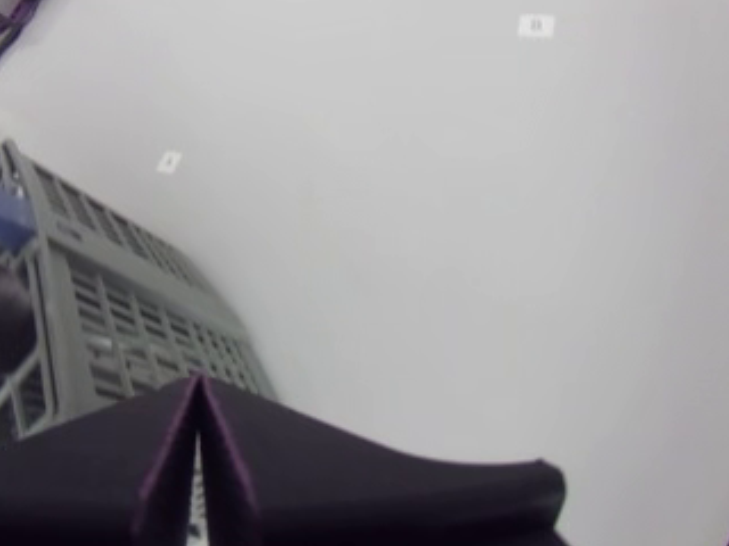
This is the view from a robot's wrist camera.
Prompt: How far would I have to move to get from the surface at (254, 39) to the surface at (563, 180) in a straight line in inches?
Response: 9.0 inches.

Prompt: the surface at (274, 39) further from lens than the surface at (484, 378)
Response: Yes.

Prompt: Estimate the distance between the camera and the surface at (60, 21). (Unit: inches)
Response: 22.1 inches.

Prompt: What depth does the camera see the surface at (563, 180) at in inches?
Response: 7.7 inches.

